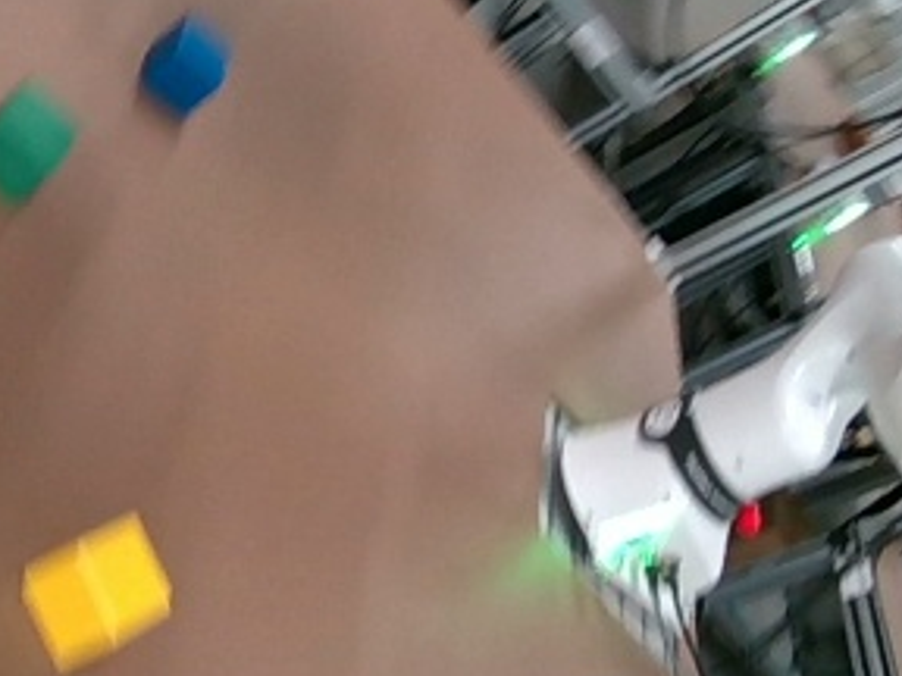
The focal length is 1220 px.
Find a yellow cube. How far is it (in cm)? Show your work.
Location: (98, 593)
Endpoints: (34, 624), (158, 563)
Size in the image = √((158 - 34)² + (624 - 563)²) = 138 px
Real size ≈ 7.2 cm
Distance from the camera = focal length · real size / size in the image = 1220 · 7.2 / 138 = 63.7 cm
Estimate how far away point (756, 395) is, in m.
1.097
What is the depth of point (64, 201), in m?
0.833
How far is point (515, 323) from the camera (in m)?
1.313
